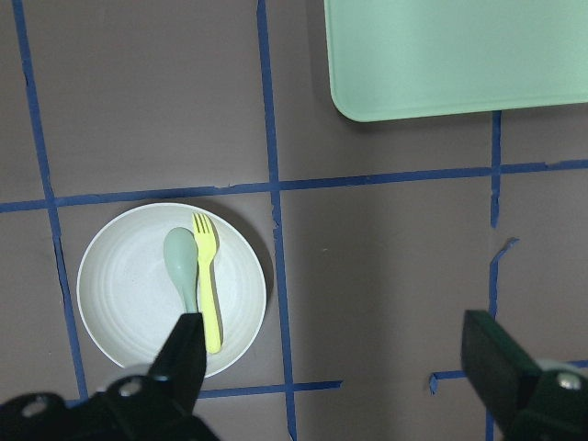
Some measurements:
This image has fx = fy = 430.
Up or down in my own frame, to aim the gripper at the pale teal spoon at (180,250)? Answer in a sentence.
In the tool frame, the vertical direction toward the pale teal spoon at (180,250) is down.
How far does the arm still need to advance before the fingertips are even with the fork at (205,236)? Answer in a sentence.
Moving straight along its axis, the tool tip reaches the level of the fork at (205,236) after 29.1 centimetres.
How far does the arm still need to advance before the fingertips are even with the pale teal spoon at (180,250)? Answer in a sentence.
Moving straight along its axis, the tool tip reaches the level of the pale teal spoon at (180,250) after 28.8 centimetres.
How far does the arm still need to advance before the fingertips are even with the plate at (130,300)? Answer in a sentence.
Moving straight along its axis, the tool tip reaches the level of the plate at (130,300) after 29.5 centimetres.
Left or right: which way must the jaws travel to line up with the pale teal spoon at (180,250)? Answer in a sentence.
From the hand's current position, the pale teal spoon at (180,250) is to the left.
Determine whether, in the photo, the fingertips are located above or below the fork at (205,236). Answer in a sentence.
The fingertips appear below the fork at (205,236) in the photo.
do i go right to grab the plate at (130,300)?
no
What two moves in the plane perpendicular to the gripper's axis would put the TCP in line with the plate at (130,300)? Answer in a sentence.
The sideways and vertical offset from the gripper's axis to the plate at (130,300) is 20.8 centimetres to the left and 11.6 centimetres down.
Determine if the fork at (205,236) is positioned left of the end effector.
yes
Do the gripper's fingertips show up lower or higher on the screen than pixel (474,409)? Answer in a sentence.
In the image, the gripper's fingertips appear higher than pixel (474,409).
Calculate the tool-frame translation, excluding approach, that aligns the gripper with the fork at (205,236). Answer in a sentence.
To center the fork at (205,236) on the tool axis, the gripper moves 12.0 centimetres to the left and 4.1 centimetres down.
